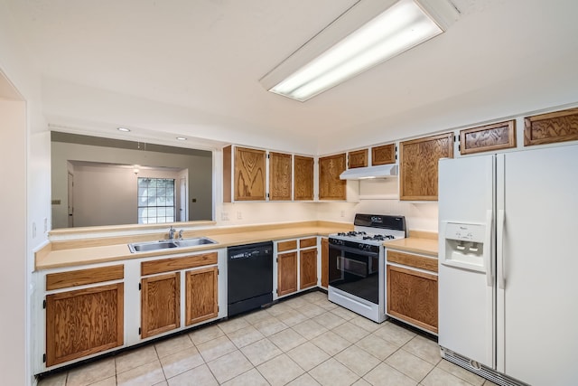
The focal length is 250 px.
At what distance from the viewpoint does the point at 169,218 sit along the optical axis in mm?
4793

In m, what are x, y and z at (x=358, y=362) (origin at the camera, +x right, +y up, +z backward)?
(0.60, -1.47, -2.12)

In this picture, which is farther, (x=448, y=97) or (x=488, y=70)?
(x=448, y=97)

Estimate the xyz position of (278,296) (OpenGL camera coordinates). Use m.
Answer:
(-0.14, -1.36, -3.22)

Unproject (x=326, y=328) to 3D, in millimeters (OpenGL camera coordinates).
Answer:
(407, -1471, -2660)

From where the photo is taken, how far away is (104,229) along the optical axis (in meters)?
2.60

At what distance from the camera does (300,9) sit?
1346mm

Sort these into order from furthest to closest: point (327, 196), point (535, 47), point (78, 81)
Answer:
1. point (327, 196)
2. point (78, 81)
3. point (535, 47)

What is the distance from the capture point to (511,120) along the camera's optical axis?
217 cm

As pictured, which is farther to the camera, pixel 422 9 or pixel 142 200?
pixel 142 200

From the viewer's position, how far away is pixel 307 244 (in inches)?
138

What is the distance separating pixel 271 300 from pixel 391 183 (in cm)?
223

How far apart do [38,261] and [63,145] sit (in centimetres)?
212

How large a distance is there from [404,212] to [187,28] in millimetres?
3029

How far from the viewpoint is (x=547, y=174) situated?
5.48ft

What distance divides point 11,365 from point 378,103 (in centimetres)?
364

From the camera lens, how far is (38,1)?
4.23 ft

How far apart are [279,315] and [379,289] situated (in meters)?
1.21

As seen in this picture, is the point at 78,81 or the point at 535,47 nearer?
the point at 535,47

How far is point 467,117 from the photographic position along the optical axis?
242 cm

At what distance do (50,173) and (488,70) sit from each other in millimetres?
4081

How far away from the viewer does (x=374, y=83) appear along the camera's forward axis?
2199 mm

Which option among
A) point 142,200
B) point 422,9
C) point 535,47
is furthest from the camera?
point 142,200
